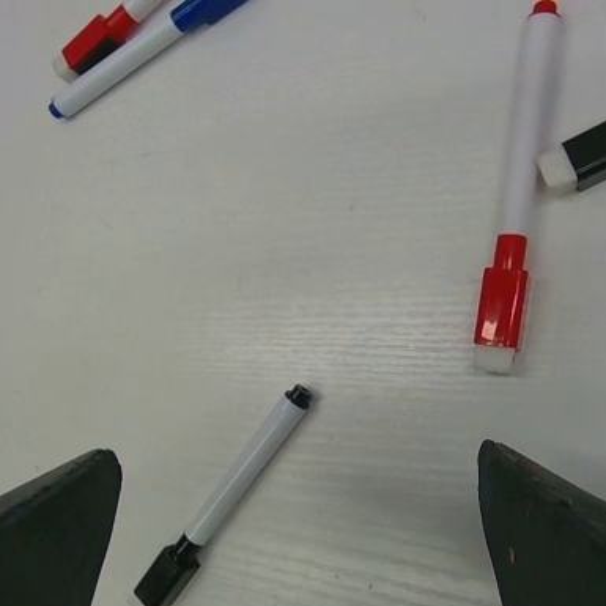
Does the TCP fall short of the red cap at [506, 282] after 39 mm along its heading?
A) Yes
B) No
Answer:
A
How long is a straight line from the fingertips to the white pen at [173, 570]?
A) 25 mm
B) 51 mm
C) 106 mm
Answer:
C
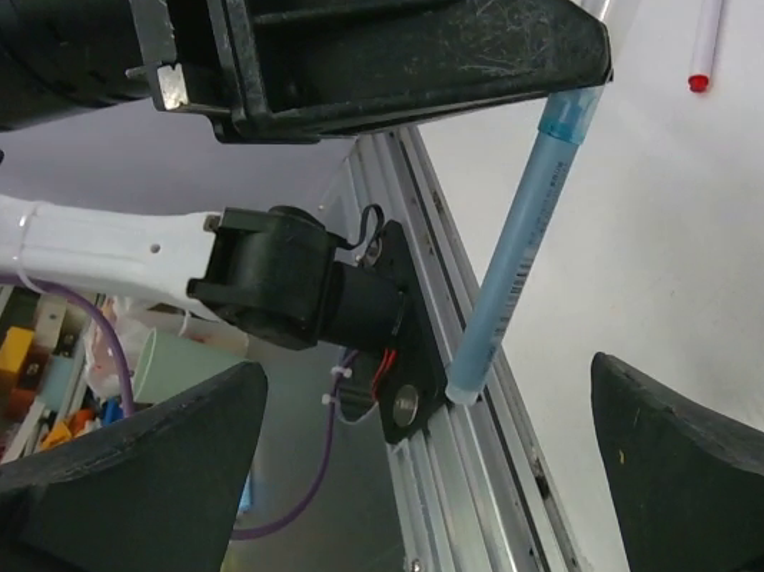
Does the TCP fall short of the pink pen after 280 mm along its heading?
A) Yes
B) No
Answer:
B
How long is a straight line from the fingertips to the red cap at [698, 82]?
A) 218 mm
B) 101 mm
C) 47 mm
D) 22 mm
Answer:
A
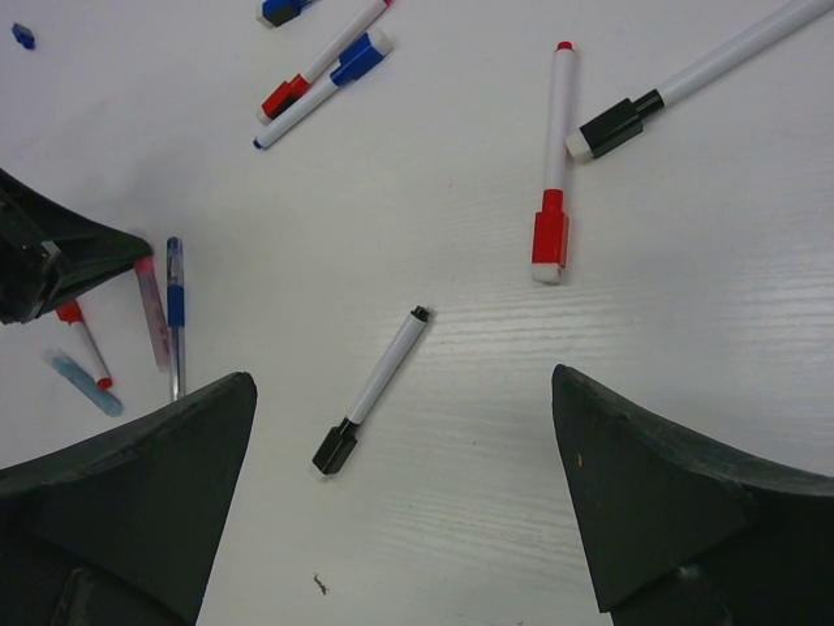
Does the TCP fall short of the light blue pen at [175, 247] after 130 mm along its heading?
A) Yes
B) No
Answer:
A
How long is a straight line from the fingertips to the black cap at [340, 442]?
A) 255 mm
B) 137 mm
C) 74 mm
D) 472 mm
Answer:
B
